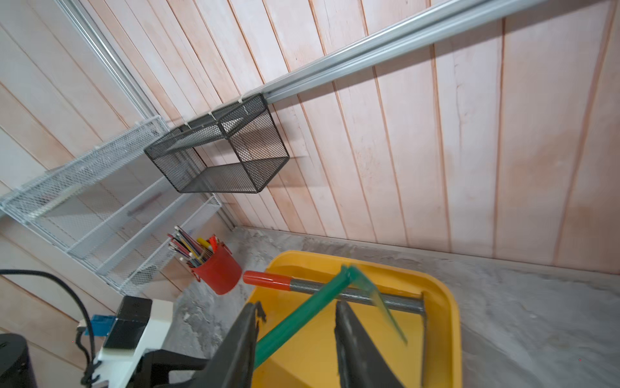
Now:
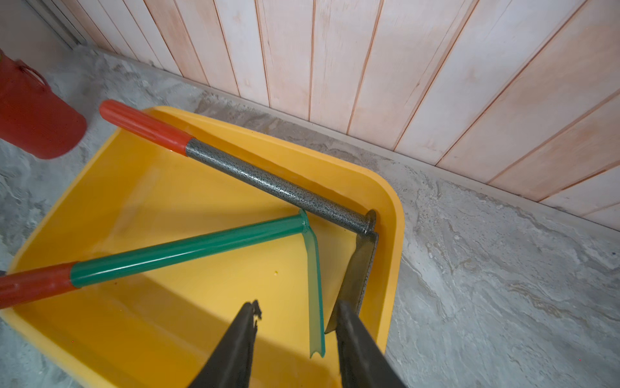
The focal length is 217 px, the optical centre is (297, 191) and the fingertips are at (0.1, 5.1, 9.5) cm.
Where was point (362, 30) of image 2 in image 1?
[391, 188]
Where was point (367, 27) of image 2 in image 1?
[393, 187]
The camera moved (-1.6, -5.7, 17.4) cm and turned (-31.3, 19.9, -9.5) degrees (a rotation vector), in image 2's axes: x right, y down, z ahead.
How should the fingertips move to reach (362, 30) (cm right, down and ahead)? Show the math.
Same point in image 1: (391, 188)
Lens distortion: small, but non-square pixels can throw off triangulation
Depth ~ 23.9 cm
Right of the camera ~ 7.2 cm
Down from the camera ~ -16.5 cm
From the fingertips = (right, down, depth) - fingertips = (7.2, -16.5, 23.9) - (0.1, 5.1, 9.5) = (7.1, -21.6, 14.4) cm
Between the fingers? no
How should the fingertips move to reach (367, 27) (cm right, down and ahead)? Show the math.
Same point in image 1: (393, 187)
Lens distortion: small, but non-square pixels can throw off triangulation
Depth ~ 23.5 cm
Right of the camera ~ 7.6 cm
Down from the camera ~ -16.5 cm
From the fingertips = (right, down, depth) - fingertips = (7.6, -16.5, 23.5) - (0.1, 5.1, 9.5) = (7.5, -21.6, 14.0) cm
Between the fingers? no
